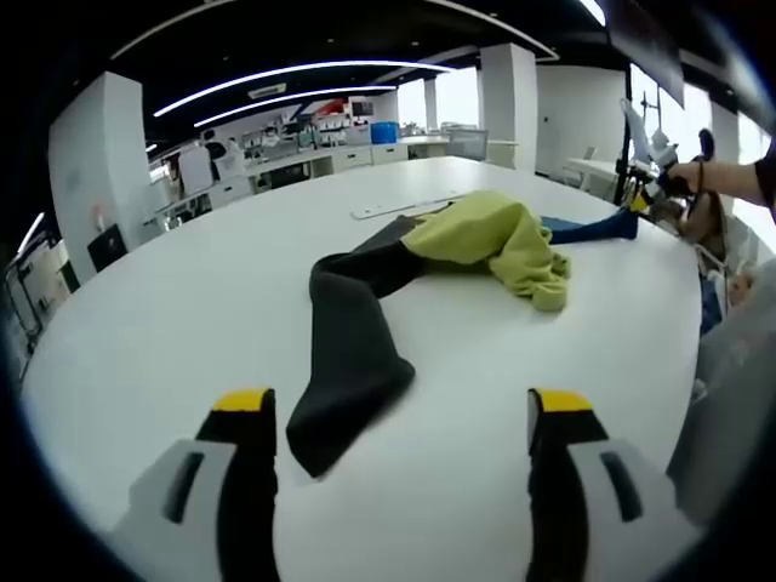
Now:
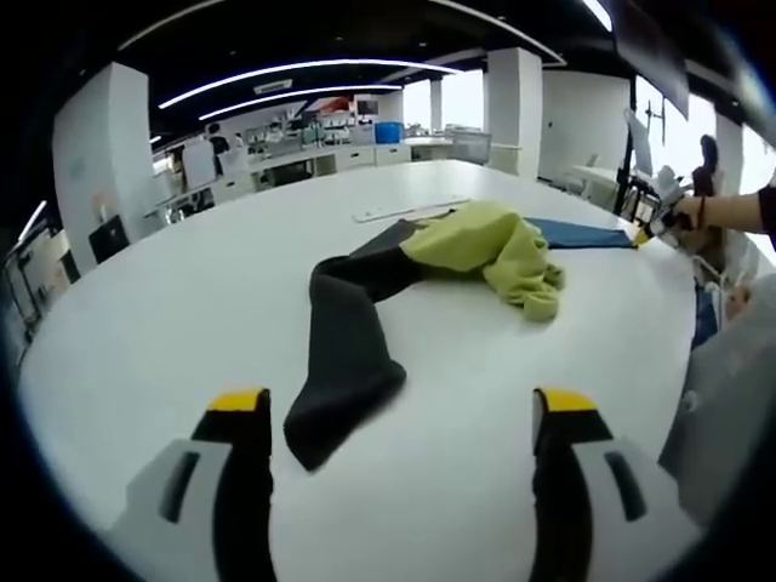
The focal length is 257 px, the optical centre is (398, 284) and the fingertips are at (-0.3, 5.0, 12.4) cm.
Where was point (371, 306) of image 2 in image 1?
[375, 302]
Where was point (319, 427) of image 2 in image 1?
[324, 429]
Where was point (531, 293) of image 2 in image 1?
[540, 283]
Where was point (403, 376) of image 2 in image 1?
[411, 374]
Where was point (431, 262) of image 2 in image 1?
[434, 256]
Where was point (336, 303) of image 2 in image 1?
[338, 300]
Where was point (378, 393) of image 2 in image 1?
[385, 393]
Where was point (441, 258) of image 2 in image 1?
[445, 251]
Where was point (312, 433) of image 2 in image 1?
[317, 436]
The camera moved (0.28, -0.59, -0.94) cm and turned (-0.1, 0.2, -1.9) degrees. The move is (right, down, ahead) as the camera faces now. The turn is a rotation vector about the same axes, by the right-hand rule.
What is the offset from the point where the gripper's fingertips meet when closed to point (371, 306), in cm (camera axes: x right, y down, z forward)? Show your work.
Same point in image 1: (375, 302)
Lens distortion: small
Without the rotation = (375, 302) rotated by (0.1, -0.2, 1.9) degrees = (374, 301)
Shift in y = 301 - 306 = -5 px, too small to triangulate
Depth ≈ 24.0 cm
Right of the camera = (x - centre x) * depth / focal length = (371 - 398) * 24.0 / 257 = -2.5 cm
Down from the camera = (y - centre y) * depth / focal length = (306 - 284) * 24.0 / 257 = 2.1 cm
From the fingertips = (right, down, depth) - fingertips = (-2.5, 2.1, 24.0) - (-0.3, 5.0, 12.4) = (-2.2, -2.9, 11.6) cm
Is that point where the fingertips would close? no
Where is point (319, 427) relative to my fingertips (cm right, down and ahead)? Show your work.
Same point in image 1: (324, 429)
Lens distortion: too large to triangulate
Depth ≈ 15.1 cm
Right of the camera ≈ -5.5 cm
Down from the camera ≈ 9.8 cm
From the fingertips = (right, down, depth) - fingertips = (-5.5, 9.8, 15.1) - (-0.3, 5.0, 12.4) = (-5.2, 4.8, 2.7) cm
Is that point where the fingertips would close? no
